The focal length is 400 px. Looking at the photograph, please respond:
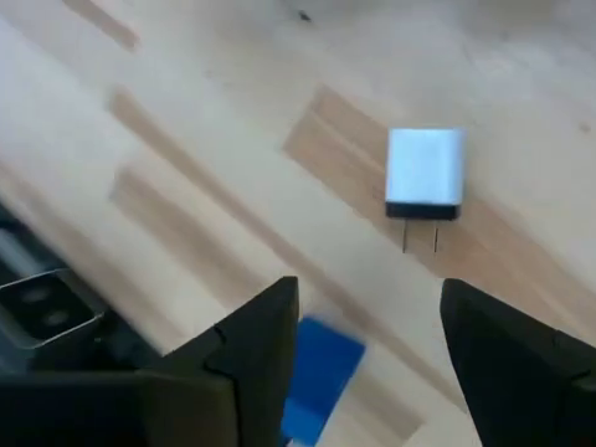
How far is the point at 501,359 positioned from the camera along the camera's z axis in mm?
72

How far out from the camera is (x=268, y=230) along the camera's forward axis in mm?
208

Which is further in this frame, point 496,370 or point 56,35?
point 56,35

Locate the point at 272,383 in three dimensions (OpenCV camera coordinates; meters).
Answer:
(-0.005, 0.031, 0.079)

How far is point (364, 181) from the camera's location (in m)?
0.186

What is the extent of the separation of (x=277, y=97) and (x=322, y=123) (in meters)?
0.026

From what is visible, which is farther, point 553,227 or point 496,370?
point 553,227

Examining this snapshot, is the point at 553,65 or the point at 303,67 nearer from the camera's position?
the point at 553,65

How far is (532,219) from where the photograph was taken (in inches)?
6.32

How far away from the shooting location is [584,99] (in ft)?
0.483

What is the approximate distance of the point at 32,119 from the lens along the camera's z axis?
0.258 meters

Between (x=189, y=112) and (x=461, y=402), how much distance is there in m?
0.198

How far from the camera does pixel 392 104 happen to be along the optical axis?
6.91 inches

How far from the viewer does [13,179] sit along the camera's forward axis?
0.273 m

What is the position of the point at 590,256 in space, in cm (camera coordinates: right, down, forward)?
(12.0, 1.3, 15.4)

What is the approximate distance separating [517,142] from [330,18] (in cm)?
9.8

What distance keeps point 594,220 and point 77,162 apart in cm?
27.0

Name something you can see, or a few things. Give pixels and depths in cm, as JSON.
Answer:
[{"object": "white plug block", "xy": [425, 168], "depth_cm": 14.6}]
